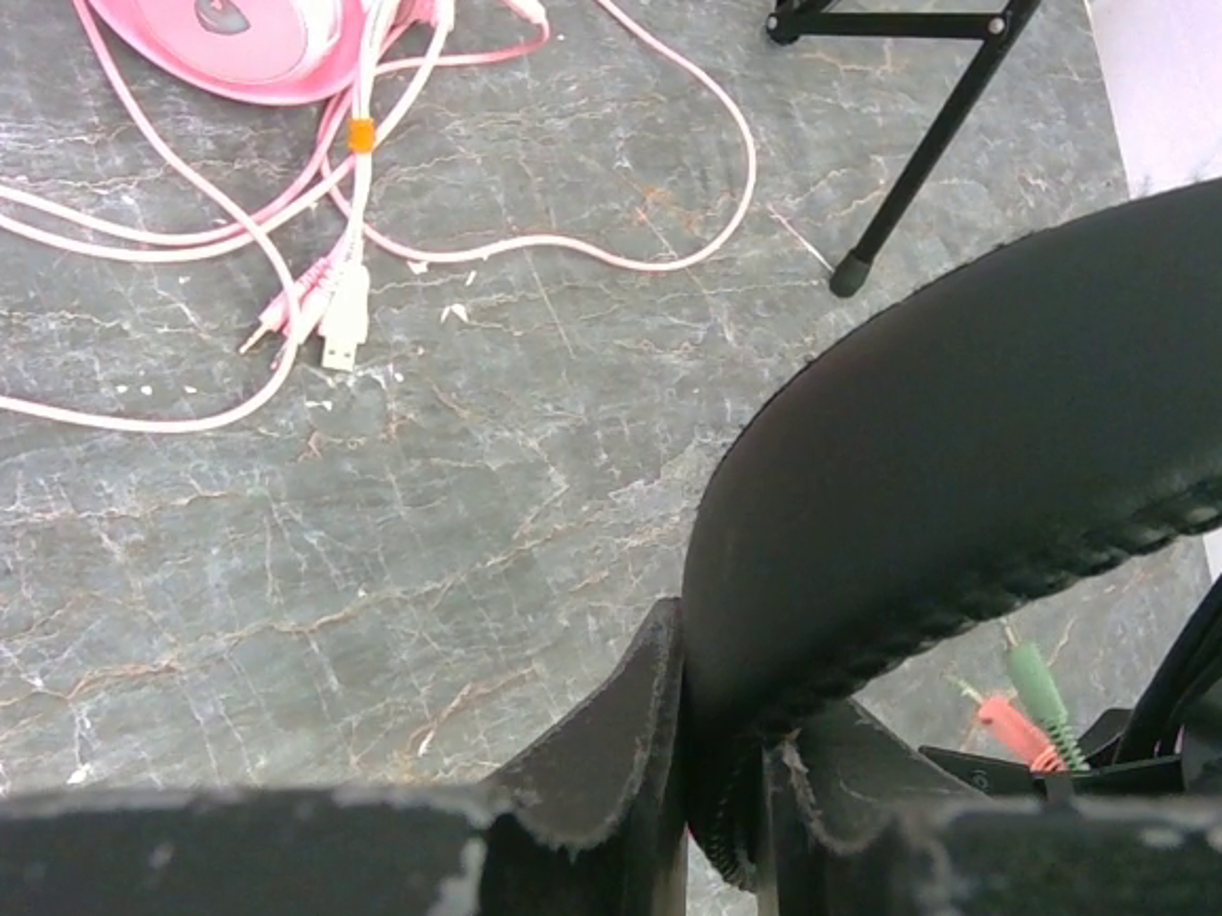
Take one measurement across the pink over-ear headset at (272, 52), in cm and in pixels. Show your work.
Actual span ≈ 7.7 cm
Opposite edges: (140, 52), (359, 52)
Span in pixels = 359 - 140 = 219 px
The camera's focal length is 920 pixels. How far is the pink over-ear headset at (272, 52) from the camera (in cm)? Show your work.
Depth = focal length * actual span / span in pixels = 920 * 7.7 / 219 = 32.3 cm
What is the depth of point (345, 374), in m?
0.364
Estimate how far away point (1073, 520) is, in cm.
6.8
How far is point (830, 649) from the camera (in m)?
0.080
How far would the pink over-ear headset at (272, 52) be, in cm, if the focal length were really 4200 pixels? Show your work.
Depth = focal length * actual span / span in pixels = 4200 * 7.7 / 219 = 147.7 cm
